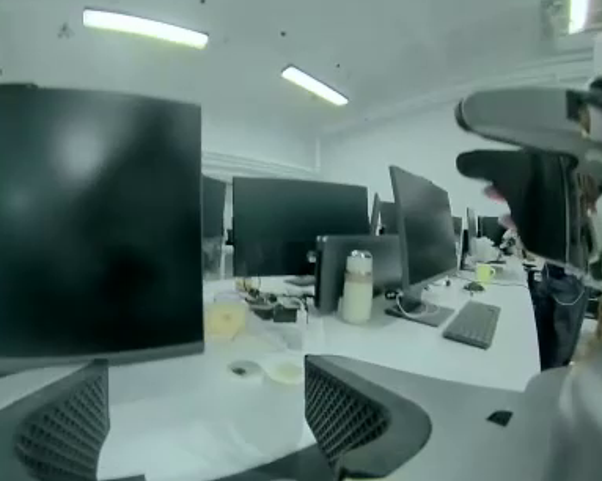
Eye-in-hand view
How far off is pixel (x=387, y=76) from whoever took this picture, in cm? 354.8 cm
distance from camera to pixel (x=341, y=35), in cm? 263.2 cm
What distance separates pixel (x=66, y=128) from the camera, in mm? 152 mm
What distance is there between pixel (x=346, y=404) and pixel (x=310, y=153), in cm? 483.1 cm
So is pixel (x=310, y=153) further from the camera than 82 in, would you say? Yes
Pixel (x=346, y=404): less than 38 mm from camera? No
